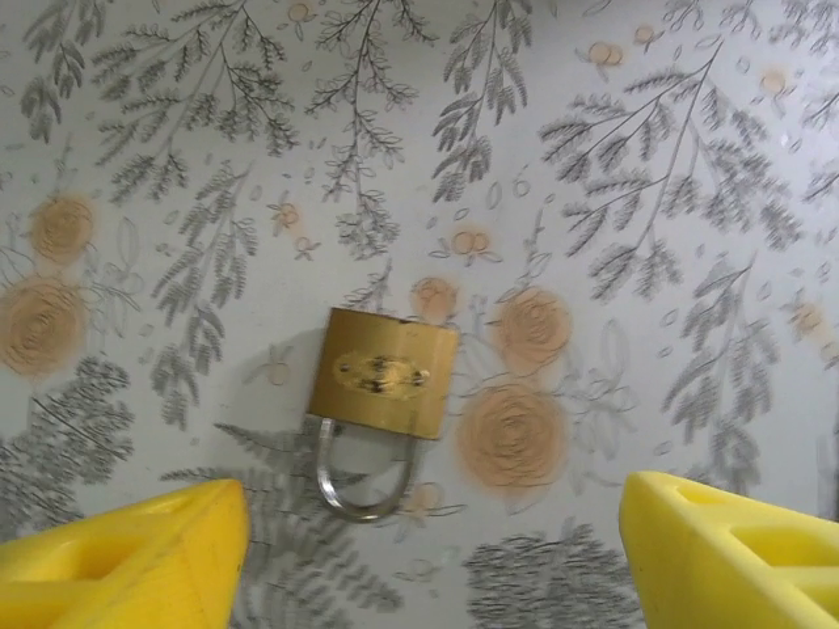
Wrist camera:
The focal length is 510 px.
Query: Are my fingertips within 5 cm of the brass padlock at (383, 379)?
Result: no
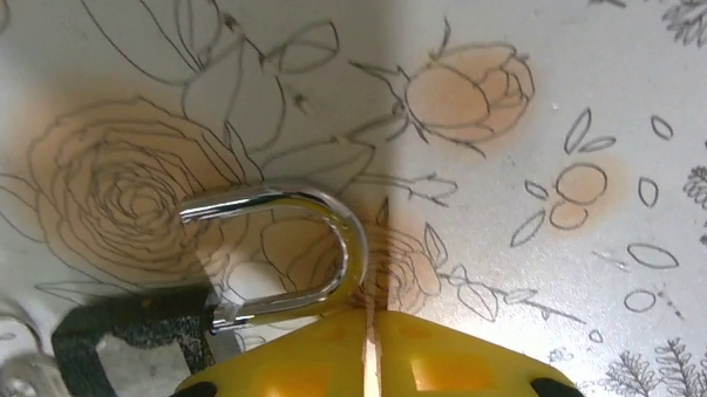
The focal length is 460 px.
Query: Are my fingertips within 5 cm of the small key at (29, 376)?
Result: no
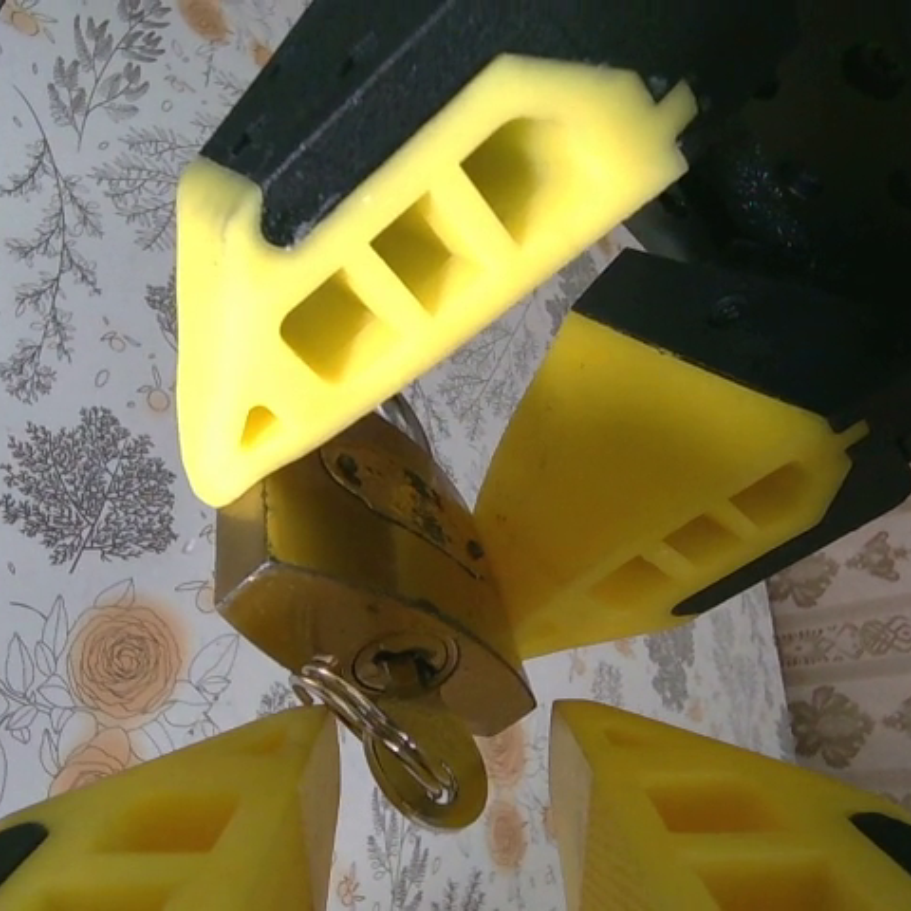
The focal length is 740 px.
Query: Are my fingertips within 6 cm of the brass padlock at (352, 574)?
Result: yes
